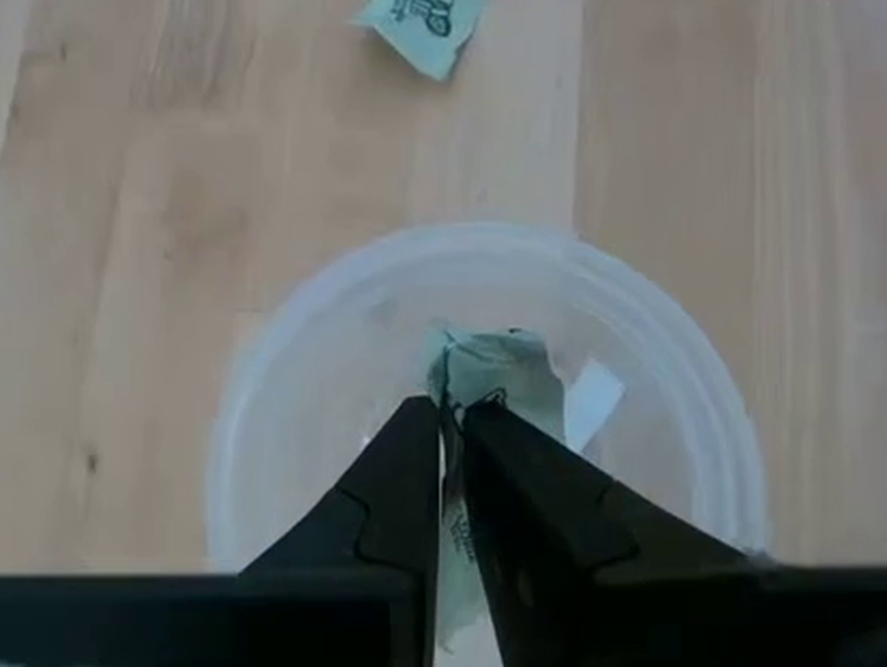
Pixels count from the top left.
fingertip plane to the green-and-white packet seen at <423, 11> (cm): 13.0
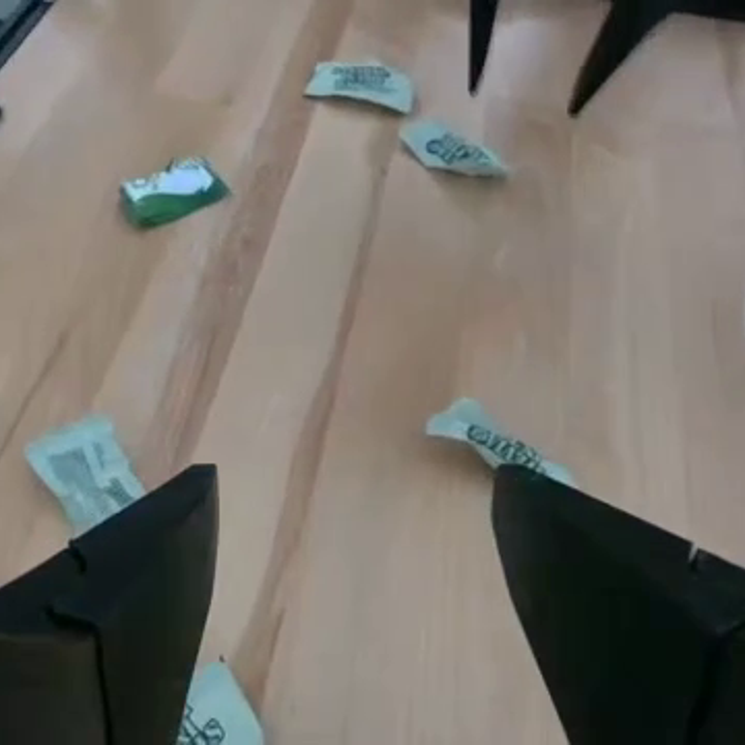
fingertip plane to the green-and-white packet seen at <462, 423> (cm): 13.8
